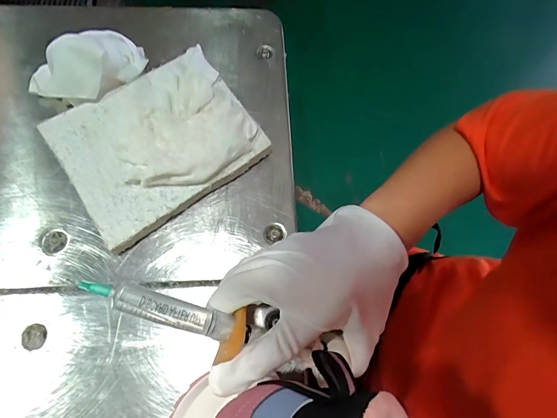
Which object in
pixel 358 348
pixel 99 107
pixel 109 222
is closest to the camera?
pixel 358 348

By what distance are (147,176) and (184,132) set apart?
0.05 metres

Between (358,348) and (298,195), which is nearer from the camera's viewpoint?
(358,348)

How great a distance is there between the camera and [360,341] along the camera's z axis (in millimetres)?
224

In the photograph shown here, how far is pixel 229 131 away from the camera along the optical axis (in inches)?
11.11

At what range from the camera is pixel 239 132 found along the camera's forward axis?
0.939 ft

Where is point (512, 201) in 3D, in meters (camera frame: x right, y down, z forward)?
(0.211, -0.007, 0.302)

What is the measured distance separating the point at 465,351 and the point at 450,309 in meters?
0.06

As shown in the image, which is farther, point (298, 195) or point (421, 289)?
point (298, 195)

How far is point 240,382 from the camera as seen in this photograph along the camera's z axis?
187mm

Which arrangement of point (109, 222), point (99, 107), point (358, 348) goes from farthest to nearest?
1. point (99, 107)
2. point (109, 222)
3. point (358, 348)

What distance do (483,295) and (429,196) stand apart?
0.295ft

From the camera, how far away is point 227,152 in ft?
0.92

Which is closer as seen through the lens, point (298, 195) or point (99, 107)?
point (99, 107)

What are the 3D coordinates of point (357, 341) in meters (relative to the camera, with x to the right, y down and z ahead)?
(0.053, 0.089, 0.224)

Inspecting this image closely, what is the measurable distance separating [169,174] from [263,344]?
5.84 inches

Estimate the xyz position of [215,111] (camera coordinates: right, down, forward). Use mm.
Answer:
(-54, -84, 288)

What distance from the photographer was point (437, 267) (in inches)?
15.66

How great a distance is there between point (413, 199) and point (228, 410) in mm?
206

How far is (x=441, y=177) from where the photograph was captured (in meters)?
0.29

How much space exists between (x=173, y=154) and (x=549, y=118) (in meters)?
0.29

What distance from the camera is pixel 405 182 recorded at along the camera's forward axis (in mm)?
286

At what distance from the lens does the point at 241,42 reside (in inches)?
14.09
